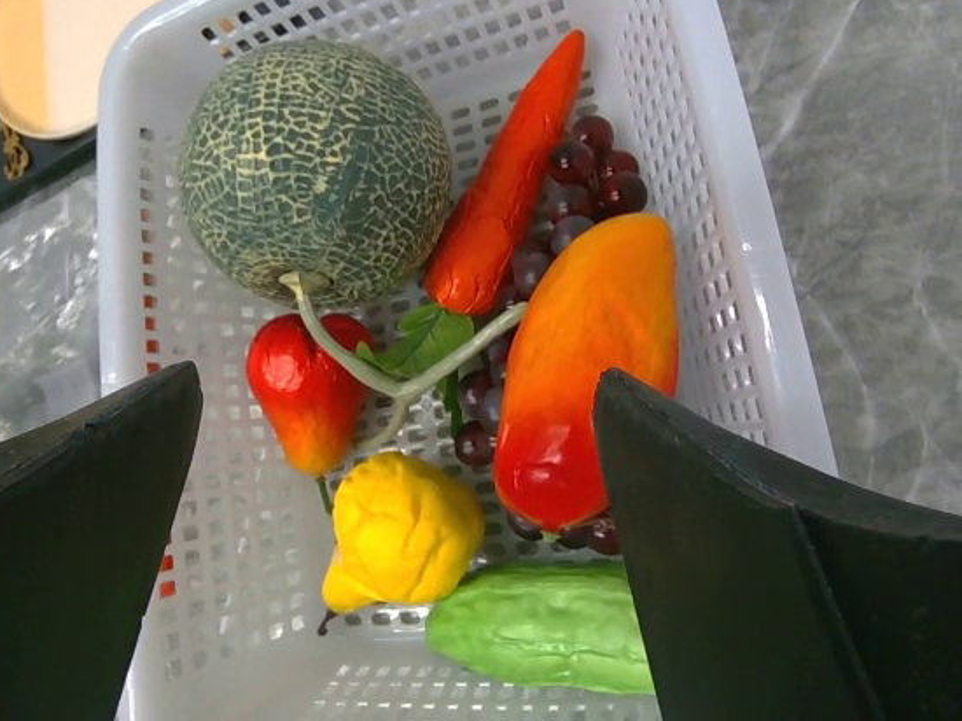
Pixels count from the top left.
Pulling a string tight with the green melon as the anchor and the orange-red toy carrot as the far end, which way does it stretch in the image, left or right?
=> right
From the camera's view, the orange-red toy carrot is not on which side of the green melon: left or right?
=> left
